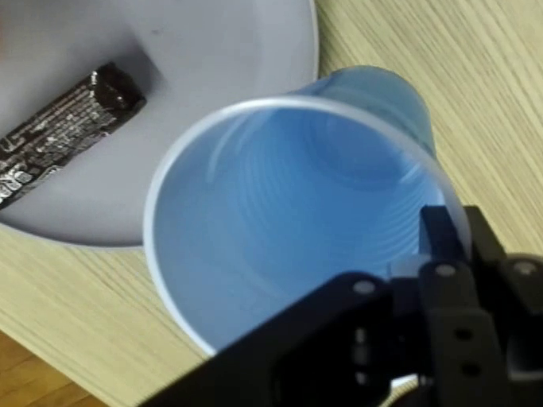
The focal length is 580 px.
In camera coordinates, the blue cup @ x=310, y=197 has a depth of 9.5 in.
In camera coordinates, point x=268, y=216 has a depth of 8.7 in.
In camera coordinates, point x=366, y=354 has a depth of 4.6 in.
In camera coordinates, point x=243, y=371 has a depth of 3.8 in.
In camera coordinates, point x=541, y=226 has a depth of 14.2 in.
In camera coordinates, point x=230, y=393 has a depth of 3.7 in.
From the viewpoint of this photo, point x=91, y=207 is 15.3 in away.
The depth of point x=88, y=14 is 12.8 in.
